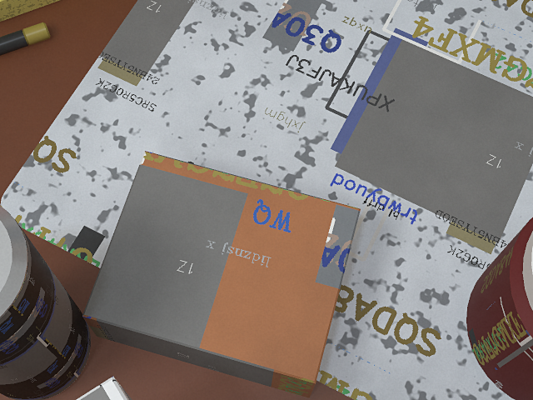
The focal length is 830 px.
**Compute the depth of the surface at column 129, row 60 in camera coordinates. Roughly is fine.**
roughly 47 centimeters

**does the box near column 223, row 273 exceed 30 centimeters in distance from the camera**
yes

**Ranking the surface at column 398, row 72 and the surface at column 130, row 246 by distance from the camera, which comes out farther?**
the surface at column 398, row 72

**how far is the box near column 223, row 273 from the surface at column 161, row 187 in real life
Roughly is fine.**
roughly 5 centimeters

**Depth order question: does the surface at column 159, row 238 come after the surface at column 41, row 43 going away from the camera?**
no

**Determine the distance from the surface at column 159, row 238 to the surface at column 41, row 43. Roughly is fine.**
roughly 16 centimeters

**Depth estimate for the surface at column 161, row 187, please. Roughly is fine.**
roughly 39 centimeters

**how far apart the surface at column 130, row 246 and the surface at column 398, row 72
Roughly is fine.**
roughly 19 centimeters

